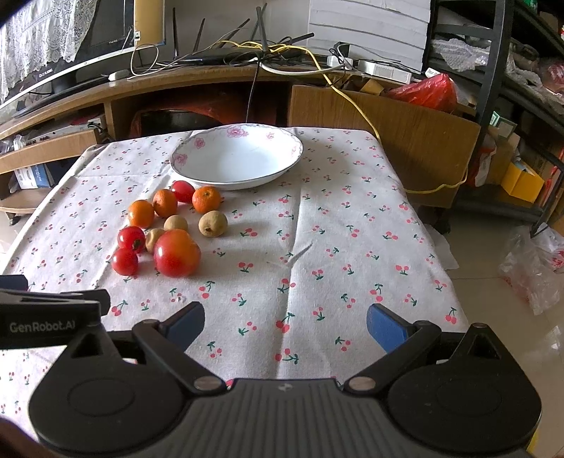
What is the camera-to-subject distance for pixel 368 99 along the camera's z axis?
16.62 inches

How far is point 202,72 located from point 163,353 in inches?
19.99

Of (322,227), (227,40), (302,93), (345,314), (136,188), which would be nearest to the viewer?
(345,314)

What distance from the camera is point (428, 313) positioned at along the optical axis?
20.5cm

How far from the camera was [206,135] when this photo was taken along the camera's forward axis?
38.3 cm

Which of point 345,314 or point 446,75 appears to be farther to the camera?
point 446,75

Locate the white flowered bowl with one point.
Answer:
(282,169)

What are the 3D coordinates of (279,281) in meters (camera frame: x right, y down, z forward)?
(-0.005, 0.032, 0.232)

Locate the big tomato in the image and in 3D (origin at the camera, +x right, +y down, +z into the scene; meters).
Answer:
[177,252], at (-0.091, 0.006, 0.210)

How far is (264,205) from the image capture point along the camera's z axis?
0.302 meters

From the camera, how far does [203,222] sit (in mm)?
254

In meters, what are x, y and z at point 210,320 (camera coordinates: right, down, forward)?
(-0.060, 0.062, 0.203)

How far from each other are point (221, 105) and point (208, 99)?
3.8 cm

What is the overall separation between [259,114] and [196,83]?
0.200 metres

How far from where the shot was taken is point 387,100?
0.420 metres

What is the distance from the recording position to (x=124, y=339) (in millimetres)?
75

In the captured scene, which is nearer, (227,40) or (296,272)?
(296,272)

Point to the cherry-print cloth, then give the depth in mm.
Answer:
(335,225), 283 mm

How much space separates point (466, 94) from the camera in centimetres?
49.5

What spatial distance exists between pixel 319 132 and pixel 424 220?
483 millimetres
